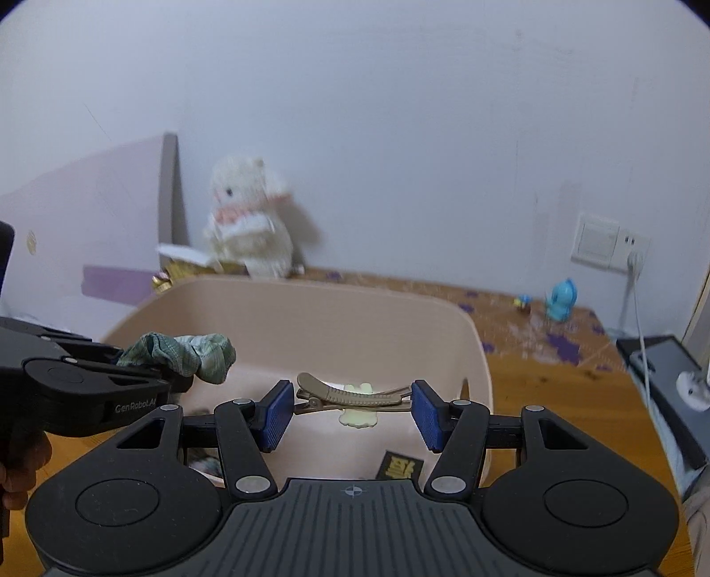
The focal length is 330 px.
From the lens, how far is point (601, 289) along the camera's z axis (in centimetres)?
52.3

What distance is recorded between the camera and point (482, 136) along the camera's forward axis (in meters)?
0.458

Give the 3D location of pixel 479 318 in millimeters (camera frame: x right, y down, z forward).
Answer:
(196, 10, 499)

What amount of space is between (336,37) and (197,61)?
29.5 cm

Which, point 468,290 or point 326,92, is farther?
point 468,290

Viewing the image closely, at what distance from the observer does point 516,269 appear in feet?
1.824

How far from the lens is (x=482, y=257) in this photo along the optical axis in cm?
56.2

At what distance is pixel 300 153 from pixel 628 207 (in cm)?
61.9

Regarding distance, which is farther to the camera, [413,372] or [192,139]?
[192,139]

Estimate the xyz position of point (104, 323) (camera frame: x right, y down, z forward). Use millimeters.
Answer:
(-701, 30, 733)

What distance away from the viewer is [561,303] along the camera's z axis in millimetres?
481

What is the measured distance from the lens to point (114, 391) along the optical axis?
12.7 cm

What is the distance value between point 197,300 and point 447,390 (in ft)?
0.905

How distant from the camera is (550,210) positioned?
1.597 feet

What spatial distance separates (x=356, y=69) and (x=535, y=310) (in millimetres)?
518

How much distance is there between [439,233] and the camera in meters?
0.561

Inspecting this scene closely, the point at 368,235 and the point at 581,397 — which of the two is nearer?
the point at 581,397

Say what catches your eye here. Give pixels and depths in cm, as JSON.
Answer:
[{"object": "blue figurine", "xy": [561, 299], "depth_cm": 47.9}, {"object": "wall socket", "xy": [610, 242], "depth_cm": 47.2}, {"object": "wooden table", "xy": [554, 399], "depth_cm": 34.5}, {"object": "basket", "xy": [310, 306], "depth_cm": 32.2}, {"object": "tan hair clip", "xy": [350, 399], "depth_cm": 13.6}]
